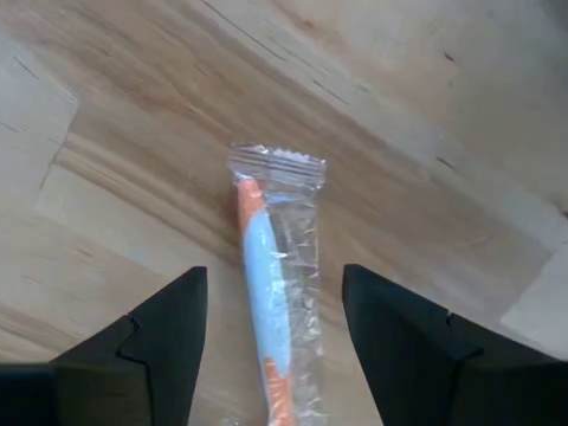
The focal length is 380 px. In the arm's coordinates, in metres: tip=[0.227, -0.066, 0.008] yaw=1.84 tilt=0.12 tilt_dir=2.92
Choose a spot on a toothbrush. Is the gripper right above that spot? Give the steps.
Toothbrush: pixel (268, 297)
Going straight down, the gripper lands at: (274, 256)
Offset right in the image ≈ -0.002 m
Offset up in the image ≈ -0.014 m
Image right, in the arm's axes = (cos(yaw), sin(yaw)) = (cos(1.84), sin(1.84)) = (-0.266, 0.964)
Image up, in the arm's axes = (-sin(yaw), cos(yaw)) = (-0.964, -0.266)
Move = offset right * image right + offset up * image up = -0.002 * (-0.266, 0.964) + (-0.014) * (-0.964, -0.266) = (0.014, 0.002) m
Goal = tip + move = (0.227, -0.066) + (0.014, 0.002) = (0.241, -0.064) m
Length of the move = sqrt(0.014^2 + 0.002^2) = 0.014 m
Lined up (within 0.02 m)? 0.014 < 0.02, so yes
